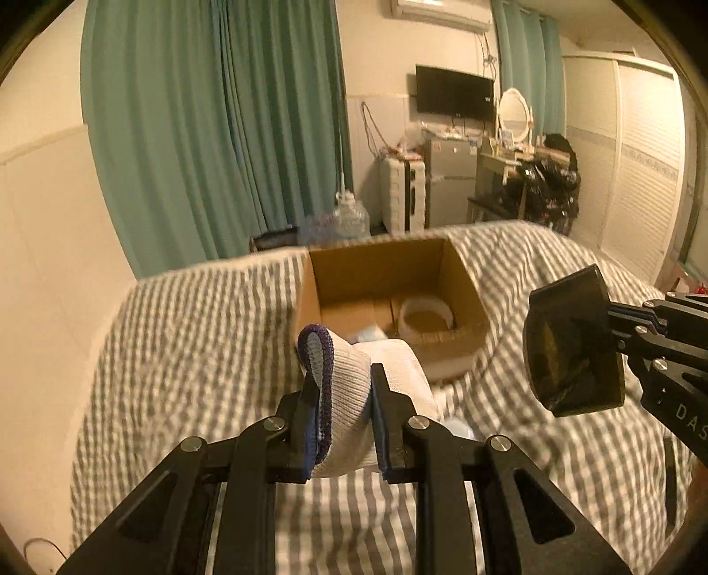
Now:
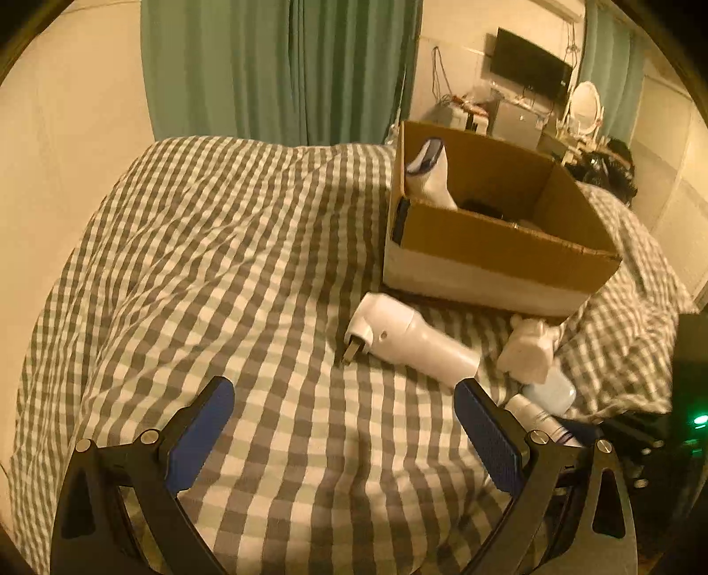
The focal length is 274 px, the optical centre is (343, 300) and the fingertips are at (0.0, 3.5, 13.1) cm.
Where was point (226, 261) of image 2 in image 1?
[207, 389]
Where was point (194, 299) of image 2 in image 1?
[194, 419]
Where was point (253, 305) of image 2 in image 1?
[229, 418]
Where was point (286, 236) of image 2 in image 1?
[243, 361]
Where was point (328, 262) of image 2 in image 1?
[272, 378]
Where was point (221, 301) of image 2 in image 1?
[210, 418]
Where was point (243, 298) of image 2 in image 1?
[222, 414]
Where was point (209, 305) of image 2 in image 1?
[203, 422]
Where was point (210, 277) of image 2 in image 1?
[200, 402]
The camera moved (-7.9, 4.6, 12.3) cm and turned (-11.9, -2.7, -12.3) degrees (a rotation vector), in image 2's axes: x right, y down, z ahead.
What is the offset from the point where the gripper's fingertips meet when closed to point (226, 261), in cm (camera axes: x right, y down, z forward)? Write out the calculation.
Match in image 1: (207, 389)
Lens distortion: too large to triangulate
Depth by eye ~ 22.9 cm
Right of the camera ~ -10.5 cm
Down from the camera ~ -3.5 cm
Offset = (right, down, depth) - fingertips = (-10.5, -3.5, 22.9) - (0.0, 3.5, 13.1) = (-10.5, -7.0, 9.8) cm
Between the fingers? no
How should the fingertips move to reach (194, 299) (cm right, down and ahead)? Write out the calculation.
Match in image 1: (194, 419)
Lens distortion: too large to triangulate
Depth by eye ~ 17.1 cm
Right of the camera ~ -10.4 cm
Down from the camera ~ -0.1 cm
Offset = (right, down, depth) - fingertips = (-10.4, -0.1, 17.1) - (0.0, 3.5, 13.1) = (-10.4, -3.6, 4.0) cm
Between the fingers? no
